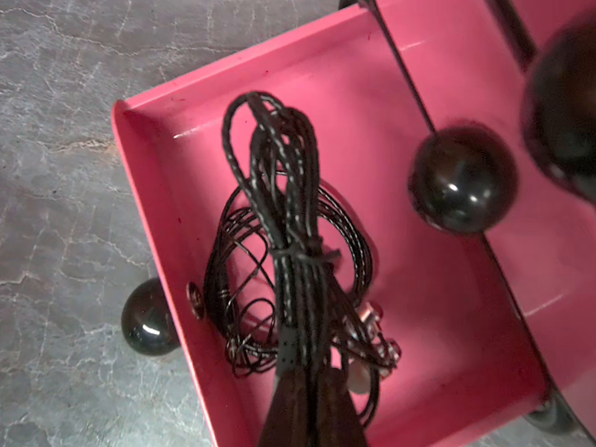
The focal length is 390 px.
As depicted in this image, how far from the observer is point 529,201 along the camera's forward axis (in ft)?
0.355

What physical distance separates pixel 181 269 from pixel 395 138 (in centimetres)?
11.8

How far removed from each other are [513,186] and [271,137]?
2.66 inches

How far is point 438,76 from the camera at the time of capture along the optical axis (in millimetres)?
126

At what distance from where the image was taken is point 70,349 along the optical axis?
19.6 centimetres

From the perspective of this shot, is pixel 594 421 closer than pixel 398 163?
Yes

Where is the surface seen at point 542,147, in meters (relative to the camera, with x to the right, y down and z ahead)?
(0.039, -0.012, 0.061)

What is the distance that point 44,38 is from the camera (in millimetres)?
208

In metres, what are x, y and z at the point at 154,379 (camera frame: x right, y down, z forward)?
(-0.067, 0.067, 0.197)

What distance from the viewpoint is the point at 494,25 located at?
0.093 metres

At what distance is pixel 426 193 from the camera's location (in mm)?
112

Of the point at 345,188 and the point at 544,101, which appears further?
the point at 345,188

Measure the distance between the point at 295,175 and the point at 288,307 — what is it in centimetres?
3.0

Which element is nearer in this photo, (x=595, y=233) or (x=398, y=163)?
(x=595, y=233)

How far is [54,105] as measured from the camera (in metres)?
0.205

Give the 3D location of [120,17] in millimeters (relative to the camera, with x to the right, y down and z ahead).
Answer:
(-100, -109, 211)

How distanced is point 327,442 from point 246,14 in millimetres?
206

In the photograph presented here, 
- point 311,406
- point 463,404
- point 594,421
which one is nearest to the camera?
point 311,406

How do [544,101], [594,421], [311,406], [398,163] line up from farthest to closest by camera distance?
[398,163] > [594,421] > [311,406] > [544,101]

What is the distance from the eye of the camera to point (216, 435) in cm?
14.9

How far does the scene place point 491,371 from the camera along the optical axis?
0.182 metres

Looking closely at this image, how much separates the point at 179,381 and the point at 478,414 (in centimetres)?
13.2
